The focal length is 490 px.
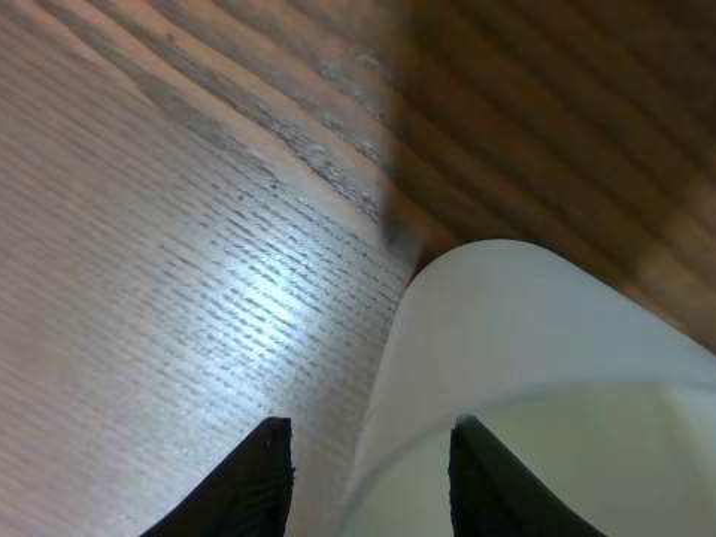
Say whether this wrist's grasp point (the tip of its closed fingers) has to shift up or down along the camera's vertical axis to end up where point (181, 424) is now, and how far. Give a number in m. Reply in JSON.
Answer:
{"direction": "down", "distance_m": 0.022}

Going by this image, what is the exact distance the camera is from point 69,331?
0.536 ft

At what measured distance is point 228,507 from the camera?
0.218ft

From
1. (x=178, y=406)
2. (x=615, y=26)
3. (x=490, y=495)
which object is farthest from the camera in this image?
(x=178, y=406)

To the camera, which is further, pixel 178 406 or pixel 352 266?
pixel 178 406

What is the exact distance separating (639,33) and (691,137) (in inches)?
1.21

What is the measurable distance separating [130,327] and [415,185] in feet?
0.34

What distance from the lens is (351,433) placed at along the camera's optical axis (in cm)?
16.9

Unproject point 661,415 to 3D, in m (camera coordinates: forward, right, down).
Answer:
(0.153, 0.097, 0.047)

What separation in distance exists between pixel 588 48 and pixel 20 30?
0.491ft

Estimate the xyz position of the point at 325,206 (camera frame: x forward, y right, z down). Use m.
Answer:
(0.140, -0.009, -0.018)

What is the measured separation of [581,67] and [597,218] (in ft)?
0.13

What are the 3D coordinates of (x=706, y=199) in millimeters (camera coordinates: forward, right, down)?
(131, 95, -19)

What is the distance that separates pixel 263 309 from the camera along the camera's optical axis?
0.15 m

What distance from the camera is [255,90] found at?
0.13 m

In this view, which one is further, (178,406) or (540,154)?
(178,406)

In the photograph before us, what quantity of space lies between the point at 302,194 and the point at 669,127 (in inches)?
3.91

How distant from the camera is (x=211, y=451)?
7.7 cm

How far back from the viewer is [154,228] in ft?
0.48

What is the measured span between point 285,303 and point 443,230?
5.4cm

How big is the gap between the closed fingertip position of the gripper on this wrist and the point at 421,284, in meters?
0.06

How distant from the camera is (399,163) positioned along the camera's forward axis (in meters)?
0.13

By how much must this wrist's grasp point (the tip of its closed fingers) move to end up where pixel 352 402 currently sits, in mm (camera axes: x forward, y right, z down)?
(69, -1, 11)

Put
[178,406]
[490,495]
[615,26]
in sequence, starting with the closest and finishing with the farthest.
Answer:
[490,495] < [615,26] < [178,406]

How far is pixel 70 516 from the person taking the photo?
0.643 feet

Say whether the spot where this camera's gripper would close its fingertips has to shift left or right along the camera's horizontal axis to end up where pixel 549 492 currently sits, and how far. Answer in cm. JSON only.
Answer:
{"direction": "right", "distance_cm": 2.6}
